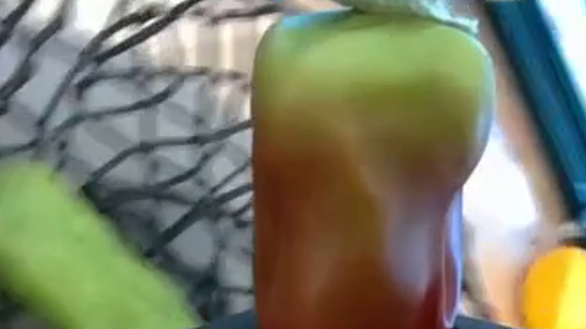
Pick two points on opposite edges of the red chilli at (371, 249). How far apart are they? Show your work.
True size ≈ 2.8 cm
Edges: (255, 249), (450, 249)
Size in the image = 450 - 255 = 195 px
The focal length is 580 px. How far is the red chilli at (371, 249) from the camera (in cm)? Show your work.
Distance = focal length * true size / size in the image = 580 * 2.8 / 195 = 8.3 cm
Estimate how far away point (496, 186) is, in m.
0.43
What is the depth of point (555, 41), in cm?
48.1
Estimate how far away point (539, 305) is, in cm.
40.1
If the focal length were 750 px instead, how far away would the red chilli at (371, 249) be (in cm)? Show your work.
Distance = focal length * true size / size in the image = 750 * 2.8 / 195 = 10.8 cm
